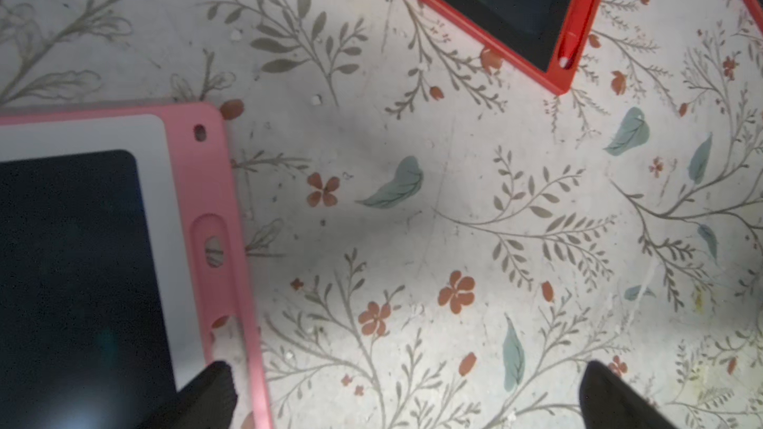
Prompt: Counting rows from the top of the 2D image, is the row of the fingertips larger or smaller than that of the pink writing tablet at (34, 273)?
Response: larger

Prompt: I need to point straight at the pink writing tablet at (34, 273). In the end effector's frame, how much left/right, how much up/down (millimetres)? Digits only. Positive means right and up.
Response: [-99, 24]

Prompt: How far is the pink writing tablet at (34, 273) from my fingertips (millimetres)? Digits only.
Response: 103

